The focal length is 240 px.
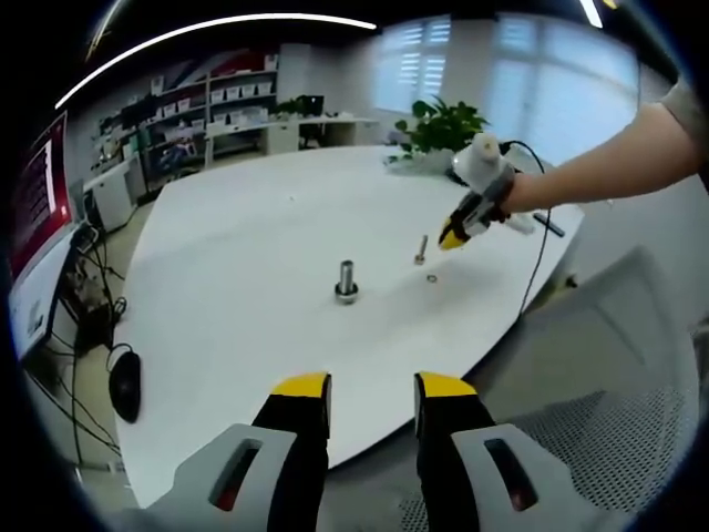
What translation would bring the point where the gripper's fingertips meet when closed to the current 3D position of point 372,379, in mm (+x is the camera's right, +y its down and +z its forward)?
(5, 85, 145)

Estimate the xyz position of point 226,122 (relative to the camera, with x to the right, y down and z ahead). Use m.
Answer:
(-3.045, -3.118, 3.519)

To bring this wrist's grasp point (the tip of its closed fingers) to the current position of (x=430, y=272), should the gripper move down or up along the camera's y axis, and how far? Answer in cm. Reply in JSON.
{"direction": "up", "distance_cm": 4.7}

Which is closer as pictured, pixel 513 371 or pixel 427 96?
pixel 513 371

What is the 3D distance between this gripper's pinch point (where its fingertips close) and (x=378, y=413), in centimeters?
16.0

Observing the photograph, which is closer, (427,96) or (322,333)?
(322,333)

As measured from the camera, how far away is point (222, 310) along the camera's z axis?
0.314 metres

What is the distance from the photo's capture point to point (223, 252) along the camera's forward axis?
0.418 m

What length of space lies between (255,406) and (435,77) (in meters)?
3.627

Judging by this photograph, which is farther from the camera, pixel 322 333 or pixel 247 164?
pixel 247 164

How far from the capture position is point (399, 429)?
22.6 cm

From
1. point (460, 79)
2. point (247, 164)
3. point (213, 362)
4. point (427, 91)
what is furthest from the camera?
point (427, 91)

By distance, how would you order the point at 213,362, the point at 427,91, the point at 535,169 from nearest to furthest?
the point at 213,362 < the point at 535,169 < the point at 427,91

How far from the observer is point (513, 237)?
23.70 inches

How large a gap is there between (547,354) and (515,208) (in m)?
0.244

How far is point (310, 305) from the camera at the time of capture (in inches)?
13.71

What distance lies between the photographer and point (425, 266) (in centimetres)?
44.7

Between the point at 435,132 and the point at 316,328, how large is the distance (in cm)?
89.5

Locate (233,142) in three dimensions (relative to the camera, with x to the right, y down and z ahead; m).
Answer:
(-2.824, -2.623, 3.682)

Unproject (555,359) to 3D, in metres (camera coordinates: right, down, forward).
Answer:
(0.312, 0.151, 0.284)

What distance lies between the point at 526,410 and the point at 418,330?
20.6cm

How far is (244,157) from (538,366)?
4525 millimetres

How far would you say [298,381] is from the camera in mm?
90

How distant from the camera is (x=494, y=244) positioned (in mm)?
552

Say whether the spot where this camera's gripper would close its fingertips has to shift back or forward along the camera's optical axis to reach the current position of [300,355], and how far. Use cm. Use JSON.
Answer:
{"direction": "forward", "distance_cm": 15.8}

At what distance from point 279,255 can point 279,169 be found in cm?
59.0

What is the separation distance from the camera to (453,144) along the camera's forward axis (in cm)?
85.1
